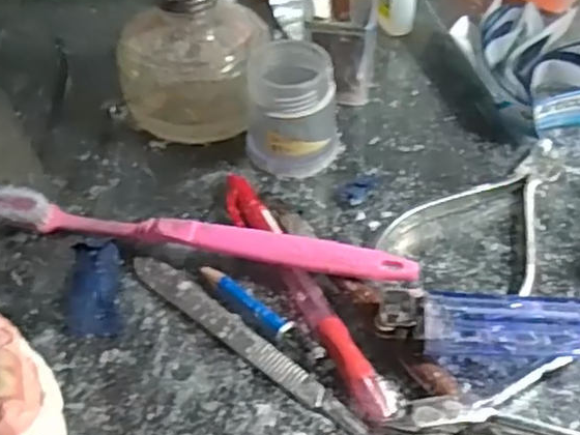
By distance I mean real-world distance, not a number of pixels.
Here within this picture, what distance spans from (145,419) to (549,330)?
0.150 metres

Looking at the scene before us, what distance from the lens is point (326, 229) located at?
1.036 ft

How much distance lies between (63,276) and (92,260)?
1.4cm

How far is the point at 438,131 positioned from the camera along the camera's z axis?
356 millimetres

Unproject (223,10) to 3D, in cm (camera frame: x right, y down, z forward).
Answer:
(-3.3, -10.1, 34.8)

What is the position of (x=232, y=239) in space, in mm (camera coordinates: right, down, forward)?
(-24, 9, 293)

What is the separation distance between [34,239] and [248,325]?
0.108 metres

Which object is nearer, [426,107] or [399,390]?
[399,390]

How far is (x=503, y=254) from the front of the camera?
303 mm

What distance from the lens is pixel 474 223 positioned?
0.315 meters

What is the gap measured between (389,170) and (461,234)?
50mm

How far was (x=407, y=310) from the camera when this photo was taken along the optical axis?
260 mm

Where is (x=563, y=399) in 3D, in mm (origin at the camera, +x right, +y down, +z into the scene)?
(102, 67, 258)

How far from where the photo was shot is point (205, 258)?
12.13 inches

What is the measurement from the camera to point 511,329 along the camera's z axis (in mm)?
254

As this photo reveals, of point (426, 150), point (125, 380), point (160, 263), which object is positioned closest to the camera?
point (125, 380)

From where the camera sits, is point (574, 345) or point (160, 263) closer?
point (574, 345)

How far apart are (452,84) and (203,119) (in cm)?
14.5

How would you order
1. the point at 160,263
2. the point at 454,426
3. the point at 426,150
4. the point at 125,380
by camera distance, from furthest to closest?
1. the point at 426,150
2. the point at 160,263
3. the point at 125,380
4. the point at 454,426

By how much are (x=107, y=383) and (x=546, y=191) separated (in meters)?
0.210

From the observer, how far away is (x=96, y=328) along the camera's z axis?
286mm

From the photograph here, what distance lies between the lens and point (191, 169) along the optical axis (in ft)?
1.135

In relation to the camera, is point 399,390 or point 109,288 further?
point 109,288
